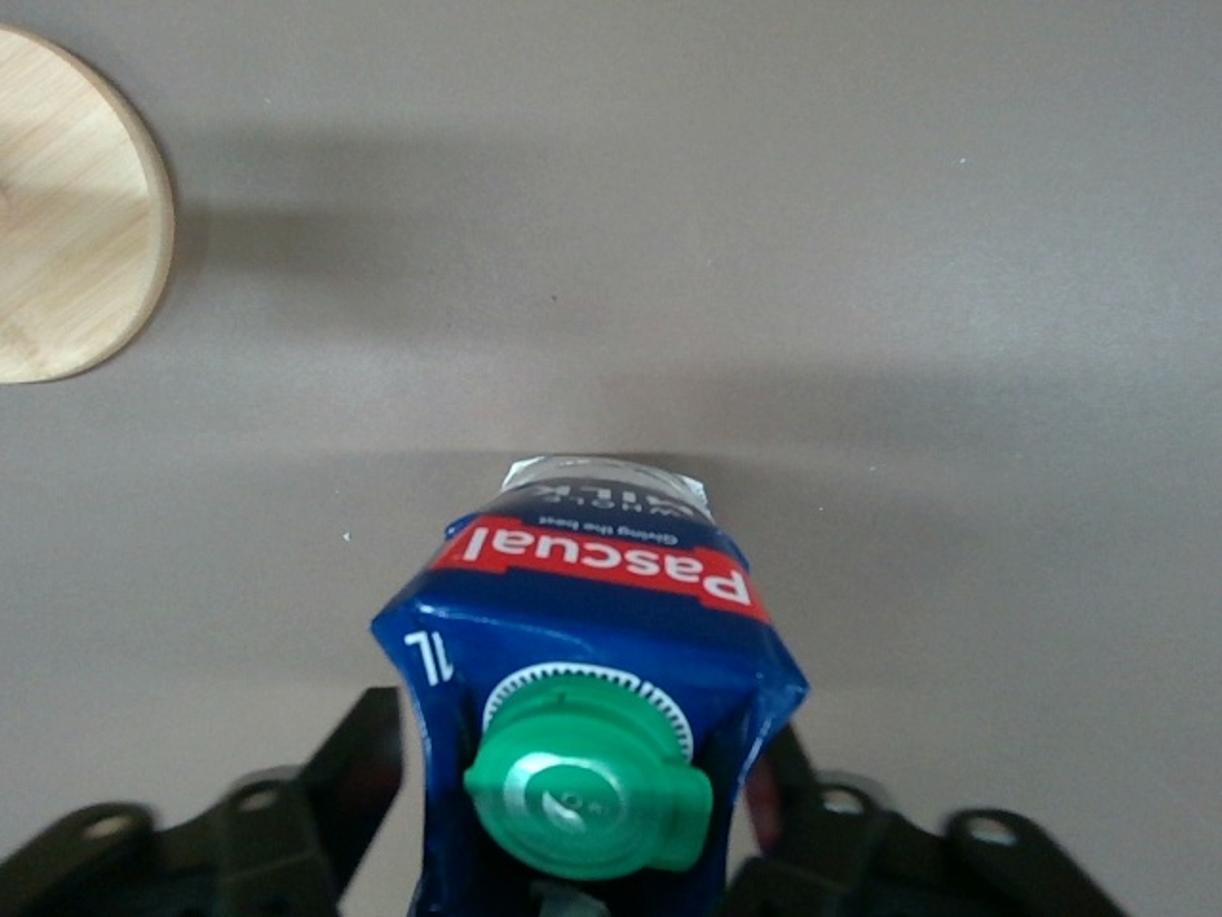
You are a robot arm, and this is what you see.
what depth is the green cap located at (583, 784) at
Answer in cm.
9.8
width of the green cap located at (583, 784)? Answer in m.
0.034
